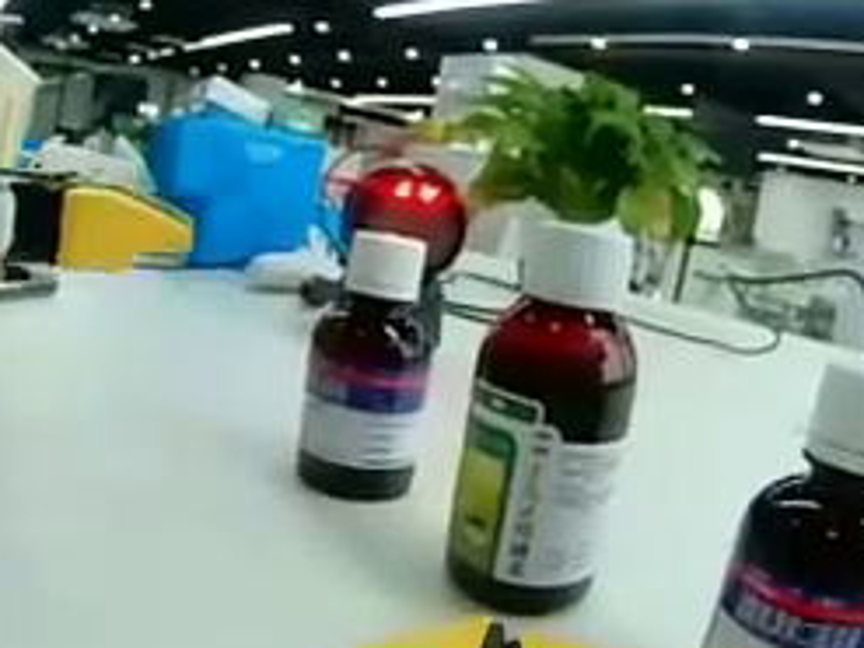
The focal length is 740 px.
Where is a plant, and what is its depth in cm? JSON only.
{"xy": [578, 148], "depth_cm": 92.8}
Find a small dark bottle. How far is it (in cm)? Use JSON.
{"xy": [834, 551], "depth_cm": 14.1}
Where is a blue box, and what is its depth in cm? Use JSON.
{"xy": [243, 180], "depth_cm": 72.0}
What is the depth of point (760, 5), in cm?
451.6
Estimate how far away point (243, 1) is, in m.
5.270
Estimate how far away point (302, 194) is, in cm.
76.5
